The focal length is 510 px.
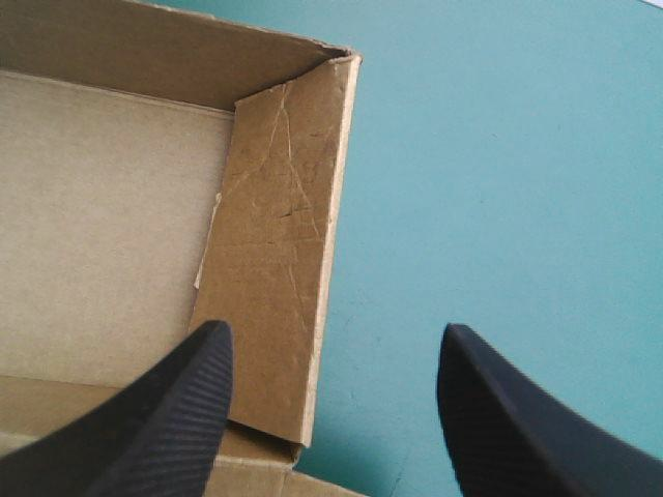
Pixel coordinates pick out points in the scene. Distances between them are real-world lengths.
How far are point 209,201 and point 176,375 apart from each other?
23.7cm

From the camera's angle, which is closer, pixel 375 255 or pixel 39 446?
pixel 39 446

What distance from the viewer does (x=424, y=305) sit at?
1.105 feet

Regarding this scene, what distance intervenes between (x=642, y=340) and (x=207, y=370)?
356 millimetres

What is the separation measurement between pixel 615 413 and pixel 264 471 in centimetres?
25.7

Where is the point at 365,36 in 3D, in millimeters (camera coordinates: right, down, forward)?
(25, -134, 366)

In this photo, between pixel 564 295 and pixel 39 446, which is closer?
pixel 39 446

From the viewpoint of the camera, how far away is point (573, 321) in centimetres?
35.2

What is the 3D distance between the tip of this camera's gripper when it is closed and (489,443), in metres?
0.042

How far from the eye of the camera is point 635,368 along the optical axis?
1.157 feet

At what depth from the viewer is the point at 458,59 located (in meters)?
0.374

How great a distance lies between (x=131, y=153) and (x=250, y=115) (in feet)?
0.257

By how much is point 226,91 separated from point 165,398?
0.247 meters

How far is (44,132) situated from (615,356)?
0.396 m

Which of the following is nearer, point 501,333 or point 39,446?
point 39,446

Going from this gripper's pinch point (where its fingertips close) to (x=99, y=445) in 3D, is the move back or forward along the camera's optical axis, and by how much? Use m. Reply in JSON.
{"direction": "back", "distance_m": 0.052}

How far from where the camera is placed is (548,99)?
0.380 meters

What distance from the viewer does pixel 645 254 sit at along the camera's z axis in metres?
0.371

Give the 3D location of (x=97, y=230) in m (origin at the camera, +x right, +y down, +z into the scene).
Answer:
(-0.137, 0.003, 0.304)

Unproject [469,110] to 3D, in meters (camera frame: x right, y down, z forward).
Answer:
(0.100, -0.082, 0.368)

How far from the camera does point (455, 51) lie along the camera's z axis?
1.231 ft

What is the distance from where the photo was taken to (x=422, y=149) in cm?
35.7

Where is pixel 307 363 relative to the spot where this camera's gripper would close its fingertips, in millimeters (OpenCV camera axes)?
(-11, 24, 85)

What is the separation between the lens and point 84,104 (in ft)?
1.040

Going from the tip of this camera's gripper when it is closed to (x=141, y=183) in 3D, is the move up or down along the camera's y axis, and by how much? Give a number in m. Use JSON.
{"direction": "up", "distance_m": 0.057}
